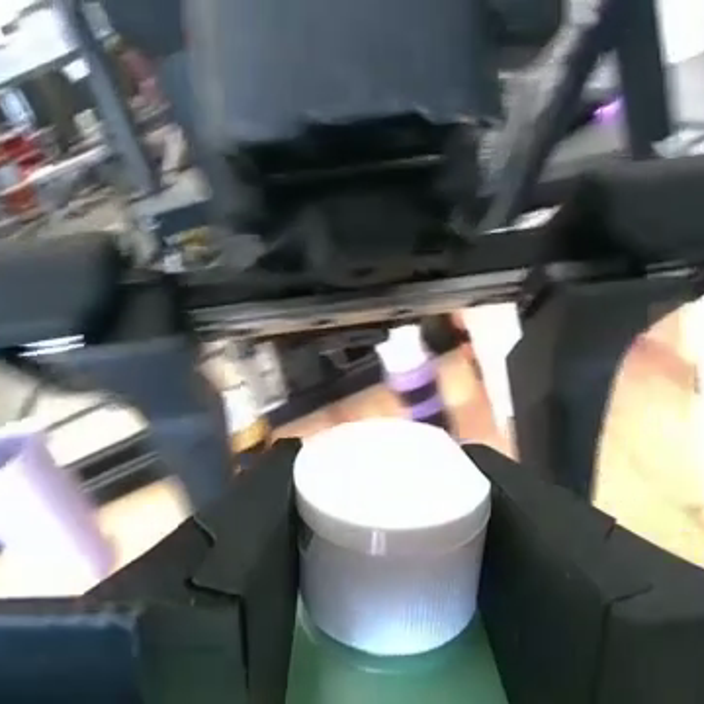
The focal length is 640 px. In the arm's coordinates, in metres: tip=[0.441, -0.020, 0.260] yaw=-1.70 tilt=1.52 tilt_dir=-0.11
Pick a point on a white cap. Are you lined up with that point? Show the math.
White cap: pixel (331, 558)
Spot straight below the gripper: (383, 468)
Gap right in the image ≈ -0.007 m
Gap up in the image ≈ -0.027 m
Image right, in the arm's axes = (cos(yaw), sin(yaw)) = (cos(-1.70), sin(-1.70)) = (-0.129, -0.992)
Image up, in the arm's axes = (-sin(yaw), cos(yaw)) = (0.992, -0.129)
Move = gap right × image right + gap up × image up = -0.007 × (-0.129, -0.992) + (-0.027) × (0.992, -0.129) = (-0.026, 0.010) m
New position = tip + move = (0.441, -0.020) + (-0.026, 0.010) = (0.415, -0.010) m
Distance to move = √((-0.026)² + 0.010²) = 0.028 m
Lined up (within 0.02 m)? 0.028 ≥ 0.02, so no
